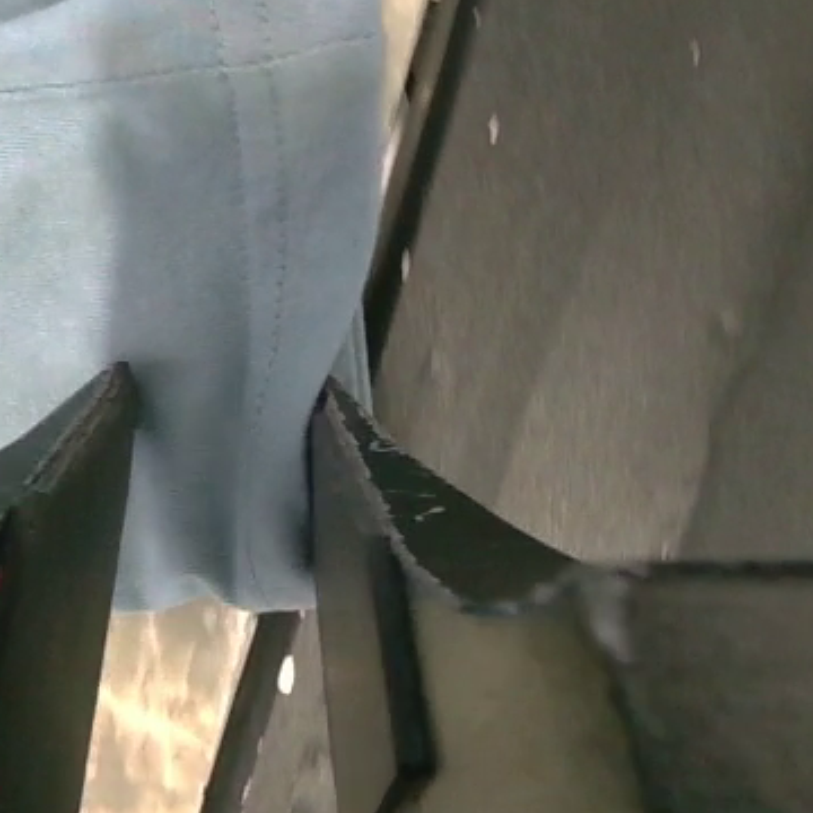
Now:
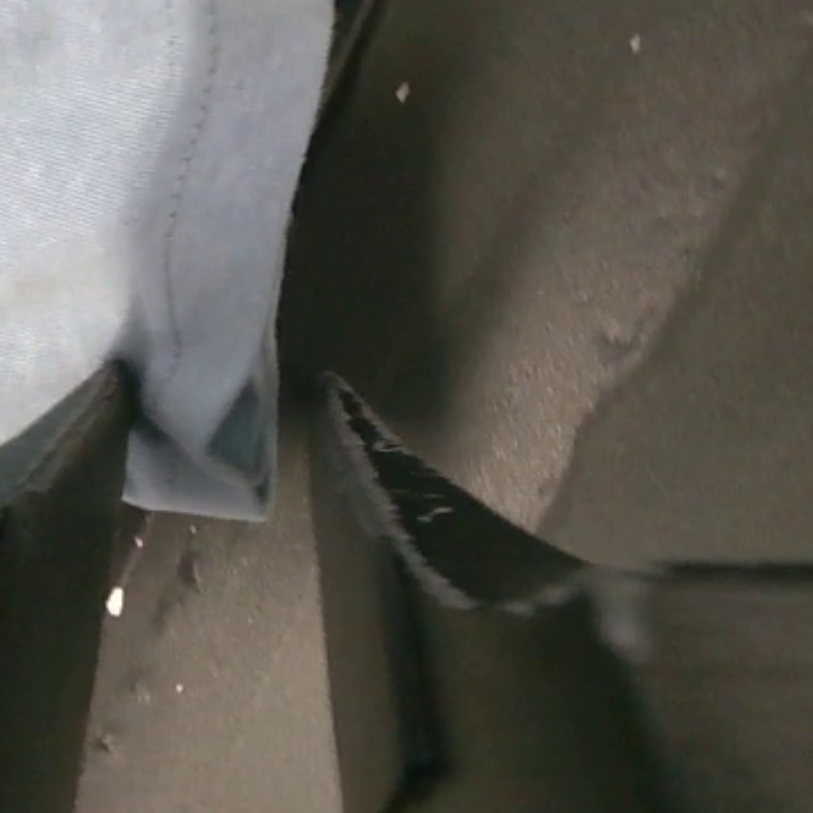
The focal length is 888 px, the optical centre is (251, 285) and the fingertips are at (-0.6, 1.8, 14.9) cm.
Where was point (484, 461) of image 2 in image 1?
[629, 460]
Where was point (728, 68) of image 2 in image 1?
[784, 60]
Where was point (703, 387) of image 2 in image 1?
out of view
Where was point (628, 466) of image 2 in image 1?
[764, 451]
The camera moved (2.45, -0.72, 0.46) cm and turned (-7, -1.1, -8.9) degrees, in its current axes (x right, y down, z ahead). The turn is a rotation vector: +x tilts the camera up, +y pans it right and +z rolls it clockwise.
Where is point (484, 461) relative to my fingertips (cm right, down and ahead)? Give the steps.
Same point in image 1: (629, 460)
Lens distortion: small
Corrected for the turn = (629, 460) rotated by (7, 1.1, 8.9) degrees = (618, 407)
Disparity in x = 618 - 484 = 134 px
Pixels from centre = 618 - 251 = 367 px
Depth = (focal length × move right - pixels from centre × move ahead) / disparity = (888 × 2.45 - 367 × 0.46) / 134 = (2175.6 - 168.82) / 134 = 2006.78 / 134 = 15.0 cm
Right of the camera = (x - centre x) × depth / focal length = (484 - 251) × 15.0 / 888 = 3.9 cm
Down from the camera = (y - centre y) × depth / focal length = (461 - 285) × 15.0 / 888 = 3.0 cm
From the fingertips = (right, down, depth) - fingertips = (3.9, 3.0, 15.0) - (-0.6, 1.8, 14.9) = (4.5, 1.2, 0.1) cm
Between the fingers? maybe
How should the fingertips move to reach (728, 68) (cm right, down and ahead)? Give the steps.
Same point in image 1: (784, 60)
Lens distortion: small
Corrected for the turn = (784, 60) rotated by (7, 1.1, 8.9) degrees = (865, 29)
Disparity in x = 865 - 728 = 137 px
Pixels from centre = 865 - 251 = 614 px
Depth = (focal length × move right - pixels from centre × move ahead) / disparity = (888 × 2.45 - 614 × 0.46) / 137 = (2175.6 - 282.44) / 137 = 1893.16 / 137 = 13.8 cm
Right of the camera = (x - centre x) × depth / focal length = (728 - 251) × 13.8 / 888 = 7.4 cm
Down from the camera = (y - centre y) × depth / focal length = (68 - 285) × 13.8 / 888 = -3.4 cm
From the fingertips = (right, down, depth) - fingertips = (7.4, -3.4, 13.8) - (-0.6, 1.8, 14.9) = (8.0, -5.2, -1.1) cm
Between the fingers? no
